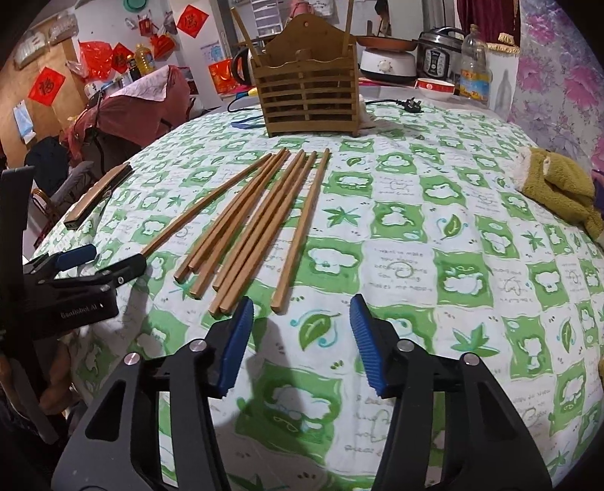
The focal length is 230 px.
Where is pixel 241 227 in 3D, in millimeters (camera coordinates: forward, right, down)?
(190, -51, -12)

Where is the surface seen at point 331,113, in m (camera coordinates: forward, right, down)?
(0.299, 0.041, -0.184)

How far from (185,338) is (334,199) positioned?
6.27 inches

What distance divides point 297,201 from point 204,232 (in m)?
0.087

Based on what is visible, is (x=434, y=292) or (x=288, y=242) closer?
(x=434, y=292)

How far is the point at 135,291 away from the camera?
150 millimetres

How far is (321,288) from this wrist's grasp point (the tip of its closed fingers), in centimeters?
1.7

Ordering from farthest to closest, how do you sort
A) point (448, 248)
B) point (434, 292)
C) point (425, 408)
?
1. point (448, 248)
2. point (434, 292)
3. point (425, 408)

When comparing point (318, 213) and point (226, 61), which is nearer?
point (318, 213)

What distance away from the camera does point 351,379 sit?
3.84 inches

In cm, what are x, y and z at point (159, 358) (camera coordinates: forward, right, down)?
(6.9, -5.5, 4.5)

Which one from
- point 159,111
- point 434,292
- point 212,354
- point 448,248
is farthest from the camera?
point 159,111

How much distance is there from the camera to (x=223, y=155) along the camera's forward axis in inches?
12.22

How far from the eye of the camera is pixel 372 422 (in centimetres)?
7.9

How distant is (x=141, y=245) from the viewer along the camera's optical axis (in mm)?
191

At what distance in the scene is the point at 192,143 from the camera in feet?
1.271

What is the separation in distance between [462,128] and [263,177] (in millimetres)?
365

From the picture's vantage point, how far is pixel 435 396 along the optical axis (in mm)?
82

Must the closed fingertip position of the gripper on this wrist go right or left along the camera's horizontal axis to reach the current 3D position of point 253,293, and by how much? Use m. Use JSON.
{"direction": "left", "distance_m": 0.032}

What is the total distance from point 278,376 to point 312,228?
0.110 metres

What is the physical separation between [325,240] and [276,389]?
0.105 metres

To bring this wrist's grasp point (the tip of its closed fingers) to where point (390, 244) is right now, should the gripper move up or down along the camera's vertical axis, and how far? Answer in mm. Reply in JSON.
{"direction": "up", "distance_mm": 35}

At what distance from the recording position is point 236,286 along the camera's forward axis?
14.3 cm

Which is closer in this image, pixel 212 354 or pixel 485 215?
pixel 212 354

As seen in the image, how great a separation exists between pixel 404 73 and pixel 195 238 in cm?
88.9

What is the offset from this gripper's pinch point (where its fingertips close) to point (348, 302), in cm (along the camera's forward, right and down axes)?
(0.0, 2.5, -0.1)

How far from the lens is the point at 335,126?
305mm
